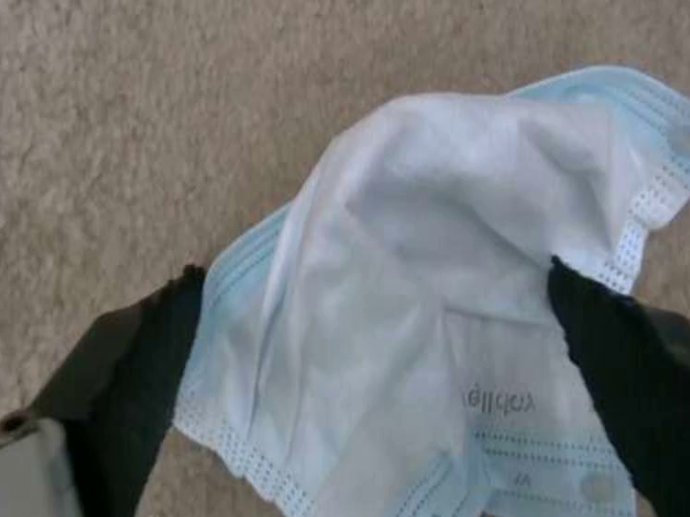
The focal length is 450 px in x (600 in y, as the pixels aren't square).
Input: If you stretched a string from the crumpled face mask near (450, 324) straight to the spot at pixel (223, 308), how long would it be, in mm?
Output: The direct distance between the crumpled face mask near (450, 324) and the spot at pixel (223, 308) works out to 61 mm.
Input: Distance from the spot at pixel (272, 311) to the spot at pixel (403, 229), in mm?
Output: Between the spot at pixel (403, 229) and the spot at pixel (272, 311), the distance is 37 mm.
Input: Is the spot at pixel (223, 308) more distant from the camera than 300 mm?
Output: No.
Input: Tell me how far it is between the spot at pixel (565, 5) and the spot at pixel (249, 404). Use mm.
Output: Going straight from the spot at pixel (565, 5) to the spot at pixel (249, 404) covers 121 mm.
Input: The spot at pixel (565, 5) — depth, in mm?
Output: The range from the camera to the spot at pixel (565, 5) is 130 mm.
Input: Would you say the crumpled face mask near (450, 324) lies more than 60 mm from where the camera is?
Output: Yes.
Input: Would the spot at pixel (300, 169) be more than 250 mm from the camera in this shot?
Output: No.
